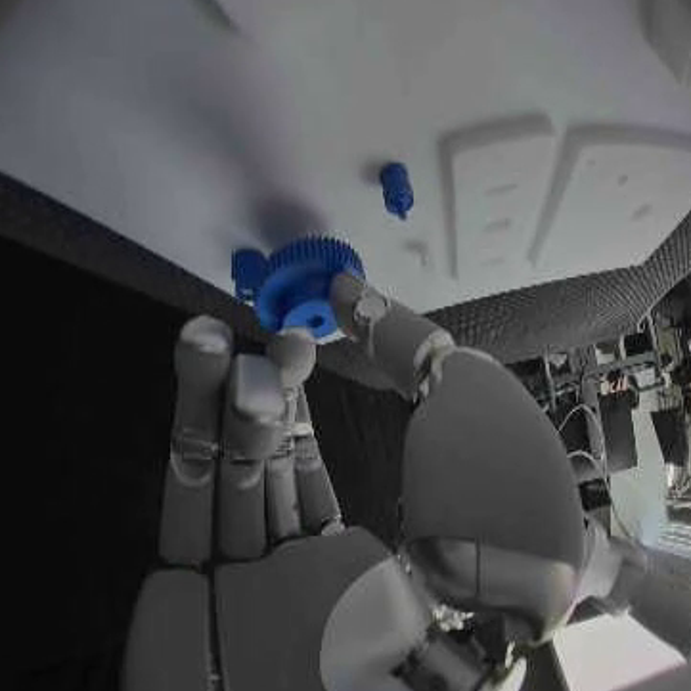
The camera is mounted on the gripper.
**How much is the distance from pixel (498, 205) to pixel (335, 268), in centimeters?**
9.6 centimeters

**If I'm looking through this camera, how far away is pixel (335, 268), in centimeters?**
12.3 centimeters

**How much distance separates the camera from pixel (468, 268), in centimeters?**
18.8 centimeters

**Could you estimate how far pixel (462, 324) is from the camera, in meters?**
0.312 meters

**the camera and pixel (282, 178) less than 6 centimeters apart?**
No

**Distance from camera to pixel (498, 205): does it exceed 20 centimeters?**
No

